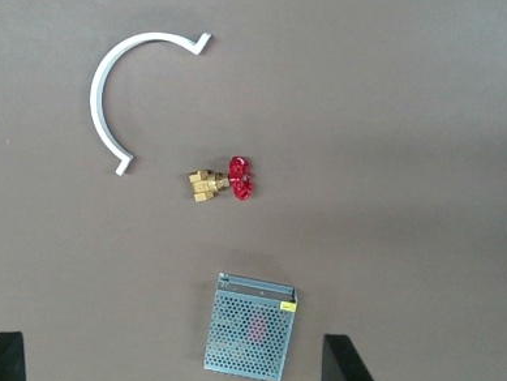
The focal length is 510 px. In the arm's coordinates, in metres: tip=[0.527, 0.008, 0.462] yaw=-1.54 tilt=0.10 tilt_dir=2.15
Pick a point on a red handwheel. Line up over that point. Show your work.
Red handwheel: pixel (240, 166)
Spot straight below the gripper: (229, 172)
Error right in the picture ≈ 0.013 m
Error up in the picture ≈ 0.006 m
Picture right, in the arm's axes = (cos(yaw), sin(yaw)) = (cos(-1.54), sin(-1.54)) = (0.031, -1.000)
Picture up, in the arm's axes = (-sin(yaw), cos(yaw)) = (1.000, 0.031)
Move = error right * picture right + error up * picture up = 0.013 * (0.031, -1.000) + 0.006 * (1.000, 0.031) = (0.006, -0.013) m
Goal = tip + move = (0.527, 0.008) + (0.006, -0.013) = (0.533, -0.005) m
Length of the move = sqrt(0.006^2 + (-0.013)^2) = 0.014 m
Lined up before moving (within 0.02 m)? 0.014 < 0.02, so yes
